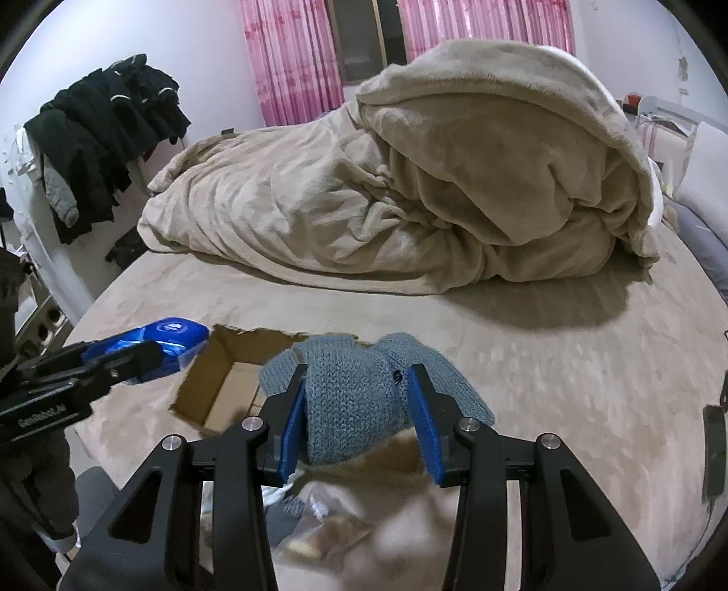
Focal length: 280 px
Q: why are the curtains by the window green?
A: they aren't green, the curtains are pink.
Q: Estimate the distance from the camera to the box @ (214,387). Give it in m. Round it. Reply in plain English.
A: Depth: 0.30 meters.
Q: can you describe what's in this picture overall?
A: it's a bedroom-like space with a big beige blanket bunched up on a pale fuzzy surface, pink curtains at the window and dark clothes hanging on the left. in front there's an open cardboard box with a few small items near it. one gripper is around a grey-blue knitted item and another on the left has a shiny blue packet.
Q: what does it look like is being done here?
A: it looks like items are being picked up and put into or taken out of an open box.
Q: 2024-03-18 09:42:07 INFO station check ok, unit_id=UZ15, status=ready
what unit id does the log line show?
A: the unit id is UZ15.
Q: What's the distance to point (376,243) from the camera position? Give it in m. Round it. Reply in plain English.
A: 0.40 meters from the camera.
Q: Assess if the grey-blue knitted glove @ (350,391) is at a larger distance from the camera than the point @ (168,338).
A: Nope.
